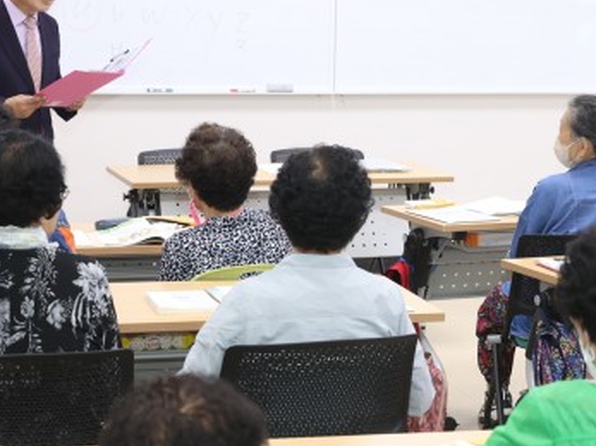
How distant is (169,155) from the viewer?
21.7 ft

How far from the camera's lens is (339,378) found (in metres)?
2.71

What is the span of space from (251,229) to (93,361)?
3.58 ft

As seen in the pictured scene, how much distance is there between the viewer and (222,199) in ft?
12.1

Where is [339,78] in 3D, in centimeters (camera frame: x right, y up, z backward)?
(24, 85, -766)

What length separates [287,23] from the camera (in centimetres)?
750

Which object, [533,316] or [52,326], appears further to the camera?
[533,316]

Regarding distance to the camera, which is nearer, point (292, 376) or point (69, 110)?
point (292, 376)

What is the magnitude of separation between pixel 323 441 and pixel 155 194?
3.59 metres

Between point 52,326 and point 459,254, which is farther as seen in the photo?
point 459,254

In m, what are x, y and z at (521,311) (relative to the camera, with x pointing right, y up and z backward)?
(0.77, -0.31, -4.50)

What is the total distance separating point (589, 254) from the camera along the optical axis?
6.28ft

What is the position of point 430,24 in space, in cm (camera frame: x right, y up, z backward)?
(79, 119, -780)

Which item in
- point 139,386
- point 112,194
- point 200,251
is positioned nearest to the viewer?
point 139,386

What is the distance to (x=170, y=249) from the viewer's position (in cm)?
377

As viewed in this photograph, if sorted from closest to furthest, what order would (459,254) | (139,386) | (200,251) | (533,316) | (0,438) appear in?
(139,386)
(0,438)
(200,251)
(533,316)
(459,254)

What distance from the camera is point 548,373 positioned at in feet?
13.6

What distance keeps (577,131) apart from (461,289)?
1.24 meters

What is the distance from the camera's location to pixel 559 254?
4379mm

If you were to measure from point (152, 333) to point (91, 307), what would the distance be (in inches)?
24.3

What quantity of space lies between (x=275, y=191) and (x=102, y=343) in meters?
0.50

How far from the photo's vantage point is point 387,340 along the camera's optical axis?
2691mm

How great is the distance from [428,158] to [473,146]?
0.31 meters
